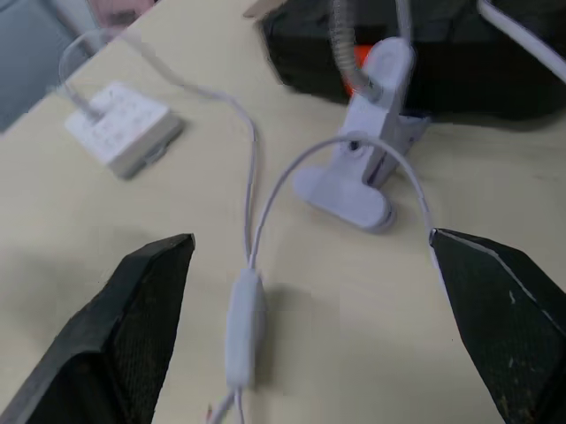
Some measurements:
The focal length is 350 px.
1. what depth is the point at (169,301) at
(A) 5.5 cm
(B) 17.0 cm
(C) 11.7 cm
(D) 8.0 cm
(D)
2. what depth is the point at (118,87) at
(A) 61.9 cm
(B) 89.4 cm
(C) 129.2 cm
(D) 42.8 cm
(D)
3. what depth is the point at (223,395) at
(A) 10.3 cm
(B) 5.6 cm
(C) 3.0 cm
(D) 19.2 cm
(D)
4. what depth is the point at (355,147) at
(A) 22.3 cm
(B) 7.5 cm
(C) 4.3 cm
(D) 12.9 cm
(A)
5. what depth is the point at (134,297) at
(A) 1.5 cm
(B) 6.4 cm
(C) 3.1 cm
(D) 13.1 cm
(B)
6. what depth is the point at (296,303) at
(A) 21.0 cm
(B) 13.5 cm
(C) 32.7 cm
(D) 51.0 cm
(A)
